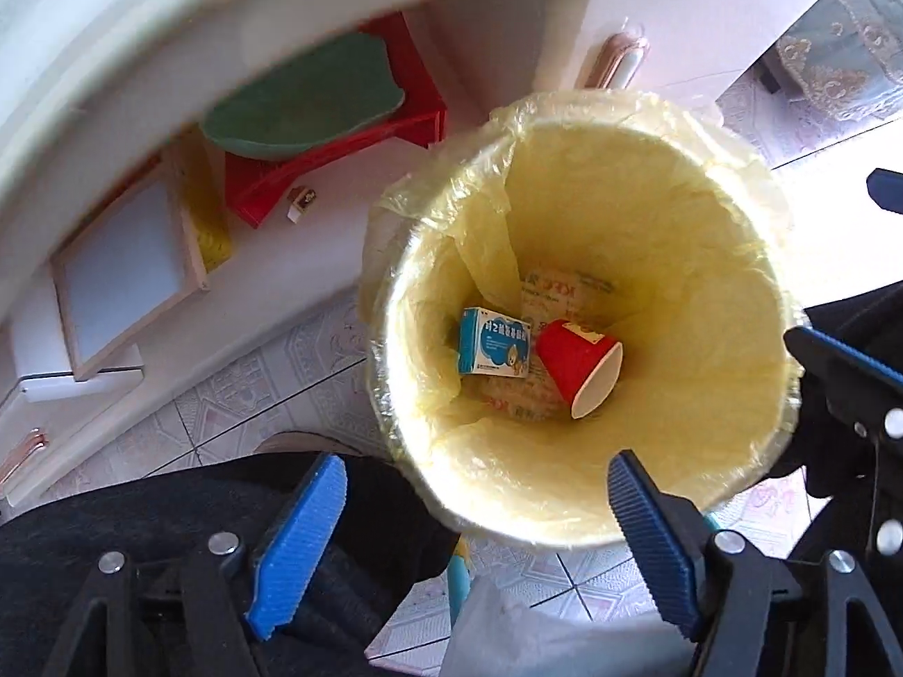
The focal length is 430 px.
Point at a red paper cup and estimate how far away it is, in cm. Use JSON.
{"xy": [578, 368], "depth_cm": 41.8}
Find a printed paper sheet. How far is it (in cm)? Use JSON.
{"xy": [572, 295], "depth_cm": 44.7}
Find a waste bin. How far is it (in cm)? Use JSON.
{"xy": [745, 267], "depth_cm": 22.2}
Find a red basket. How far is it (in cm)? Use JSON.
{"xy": [421, 84], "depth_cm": 33.0}
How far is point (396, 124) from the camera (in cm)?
29.3
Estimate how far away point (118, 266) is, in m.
0.283
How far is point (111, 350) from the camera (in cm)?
28.8
